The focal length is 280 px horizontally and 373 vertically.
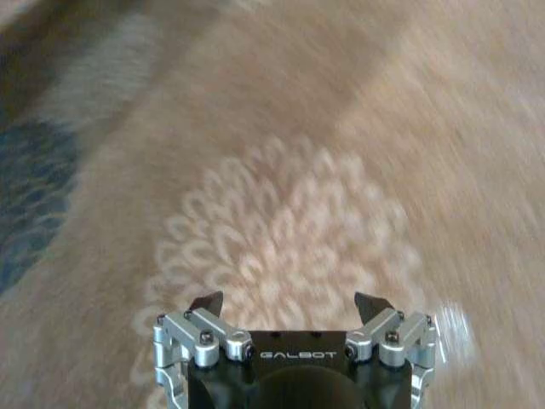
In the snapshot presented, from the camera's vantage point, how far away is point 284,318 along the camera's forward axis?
0.360 m

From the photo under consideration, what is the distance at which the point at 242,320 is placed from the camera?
0.368 m

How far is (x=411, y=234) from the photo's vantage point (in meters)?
0.371

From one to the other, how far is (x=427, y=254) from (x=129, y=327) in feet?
1.350

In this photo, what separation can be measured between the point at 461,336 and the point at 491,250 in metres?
0.097

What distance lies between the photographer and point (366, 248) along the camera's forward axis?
0.373 meters

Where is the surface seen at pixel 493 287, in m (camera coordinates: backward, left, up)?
(-0.336, -0.266, -0.073)

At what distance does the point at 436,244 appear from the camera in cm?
36.3

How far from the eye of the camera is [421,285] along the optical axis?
1.144ft

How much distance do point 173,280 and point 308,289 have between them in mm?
193

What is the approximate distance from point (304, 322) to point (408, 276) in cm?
14.1

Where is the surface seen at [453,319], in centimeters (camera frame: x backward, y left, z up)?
(-33.0, -21.3, -10.1)

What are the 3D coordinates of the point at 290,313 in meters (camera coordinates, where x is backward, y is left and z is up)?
(-0.360, -0.019, -0.102)

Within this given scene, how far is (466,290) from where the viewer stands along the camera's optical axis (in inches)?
13.34

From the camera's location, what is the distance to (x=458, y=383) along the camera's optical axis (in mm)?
309

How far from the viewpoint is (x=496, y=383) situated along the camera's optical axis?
305 millimetres

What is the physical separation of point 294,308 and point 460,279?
20.9 centimetres
